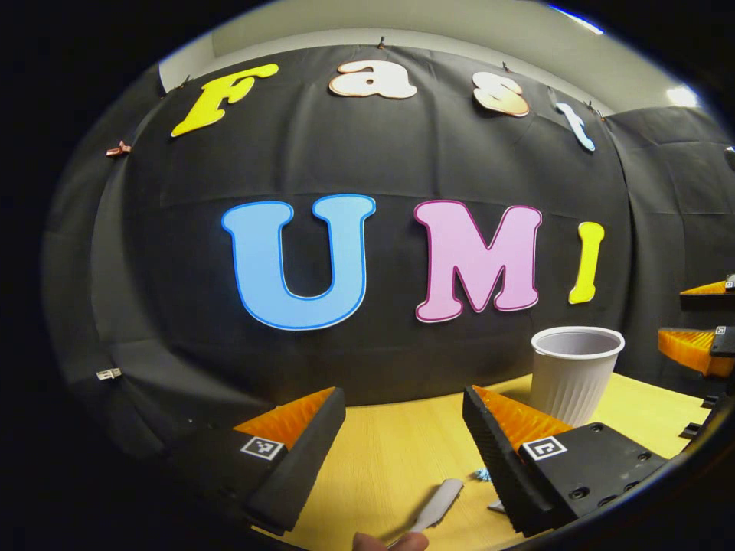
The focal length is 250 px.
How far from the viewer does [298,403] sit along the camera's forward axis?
0.117 meters

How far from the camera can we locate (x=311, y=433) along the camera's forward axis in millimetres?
87

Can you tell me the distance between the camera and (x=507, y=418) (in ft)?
0.269

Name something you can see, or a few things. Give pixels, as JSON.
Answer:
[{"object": "slim grey handle", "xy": [440, 501]}, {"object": "white ribbed garbage bin", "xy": [575, 371]}, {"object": "yellow desktop", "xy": [390, 451]}]

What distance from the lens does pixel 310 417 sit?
102 millimetres

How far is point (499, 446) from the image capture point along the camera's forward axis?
6.3 centimetres

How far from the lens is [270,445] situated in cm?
6.7

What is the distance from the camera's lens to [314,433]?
0.088 metres

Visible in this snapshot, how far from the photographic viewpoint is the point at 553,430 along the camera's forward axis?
0.061 m
